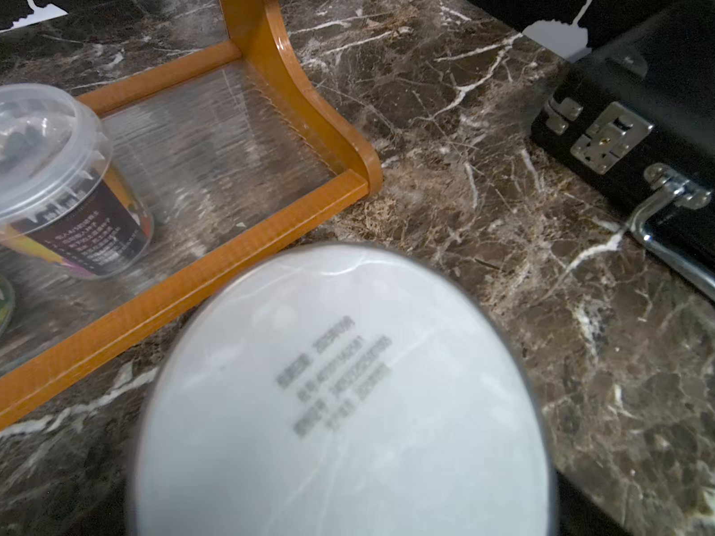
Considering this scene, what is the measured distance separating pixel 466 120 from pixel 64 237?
283mm

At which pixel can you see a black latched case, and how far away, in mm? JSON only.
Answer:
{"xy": [669, 139], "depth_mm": 185}

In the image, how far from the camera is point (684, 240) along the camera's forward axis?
19.9cm

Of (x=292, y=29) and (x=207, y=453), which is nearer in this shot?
(x=207, y=453)

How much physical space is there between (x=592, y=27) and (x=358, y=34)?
274 millimetres

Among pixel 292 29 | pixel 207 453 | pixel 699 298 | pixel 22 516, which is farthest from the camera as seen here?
pixel 292 29

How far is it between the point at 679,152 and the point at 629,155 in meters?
0.02

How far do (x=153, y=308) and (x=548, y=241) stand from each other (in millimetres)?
248

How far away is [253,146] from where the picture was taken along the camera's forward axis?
232 mm

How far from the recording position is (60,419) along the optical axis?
0.15 meters

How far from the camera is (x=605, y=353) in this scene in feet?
0.60

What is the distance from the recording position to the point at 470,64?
0.982 feet

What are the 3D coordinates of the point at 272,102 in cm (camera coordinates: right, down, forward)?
(-7.1, -13.0, 24.6)

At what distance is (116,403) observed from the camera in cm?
15.1

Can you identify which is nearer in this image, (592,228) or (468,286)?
(468,286)

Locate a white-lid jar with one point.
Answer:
(343, 394)

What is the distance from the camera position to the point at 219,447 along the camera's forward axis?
0.06 meters

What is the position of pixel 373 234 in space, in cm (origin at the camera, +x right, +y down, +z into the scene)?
(1.1, -2.2, 20.6)

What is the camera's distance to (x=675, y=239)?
0.662 feet
